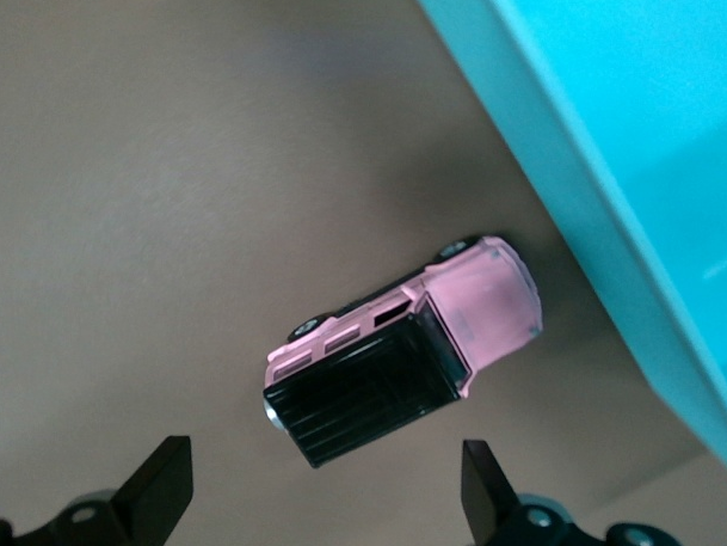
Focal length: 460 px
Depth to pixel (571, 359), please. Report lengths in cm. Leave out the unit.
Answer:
23.2
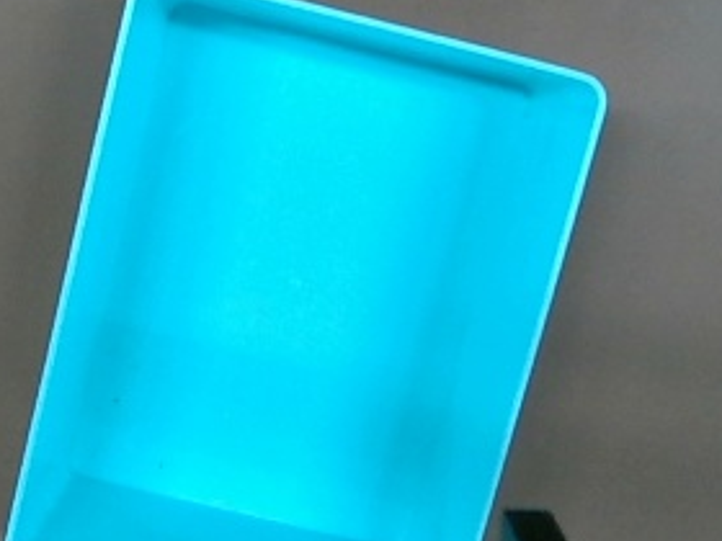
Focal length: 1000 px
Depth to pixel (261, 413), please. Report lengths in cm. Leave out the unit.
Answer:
62.2
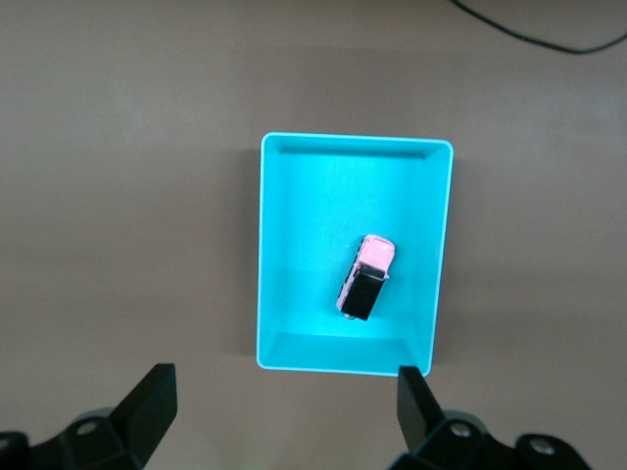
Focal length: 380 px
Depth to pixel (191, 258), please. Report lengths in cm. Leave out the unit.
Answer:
60.7
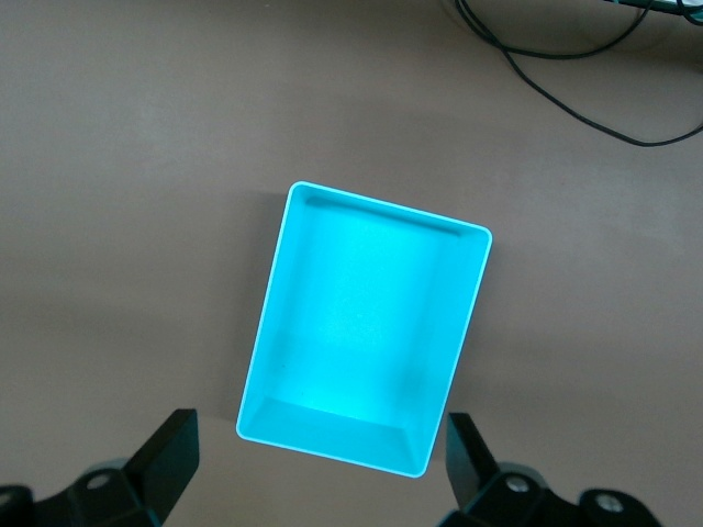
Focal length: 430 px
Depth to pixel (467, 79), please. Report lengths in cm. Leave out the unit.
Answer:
56.7
